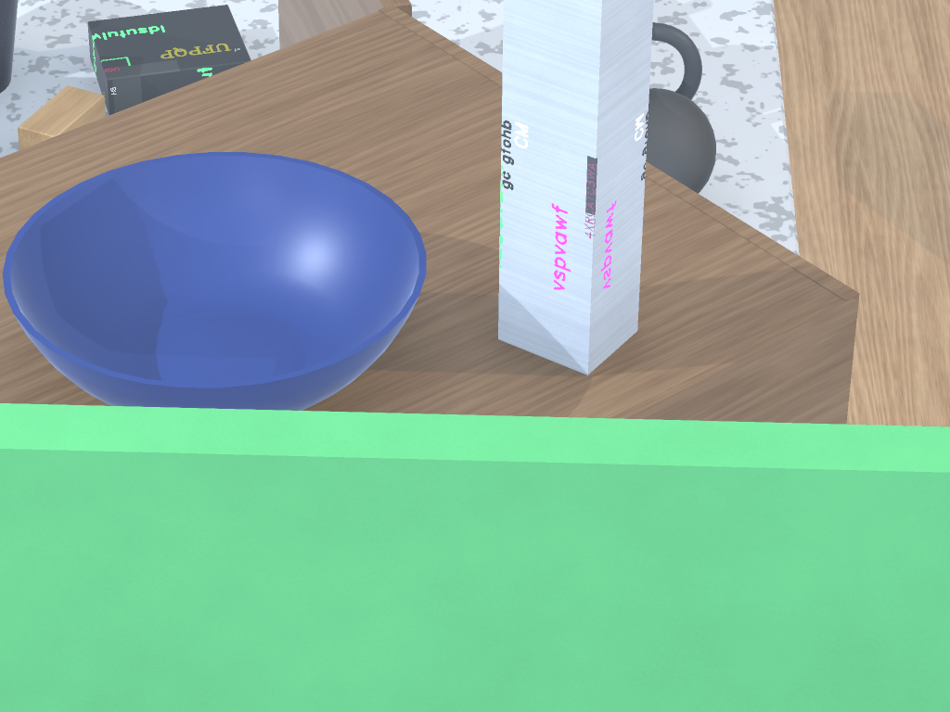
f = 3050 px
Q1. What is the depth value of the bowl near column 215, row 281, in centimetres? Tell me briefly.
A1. 127 cm.

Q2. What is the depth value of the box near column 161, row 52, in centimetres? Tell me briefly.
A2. Approximately 174 cm.

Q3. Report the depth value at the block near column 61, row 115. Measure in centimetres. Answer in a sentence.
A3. That's 170 cm.

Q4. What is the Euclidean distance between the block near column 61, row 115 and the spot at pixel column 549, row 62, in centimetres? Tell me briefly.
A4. Just about 60 cm.

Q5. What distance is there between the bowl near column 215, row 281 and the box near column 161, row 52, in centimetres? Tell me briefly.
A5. ~50 cm

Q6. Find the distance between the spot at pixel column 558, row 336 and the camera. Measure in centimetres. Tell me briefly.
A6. Around 123 cm.

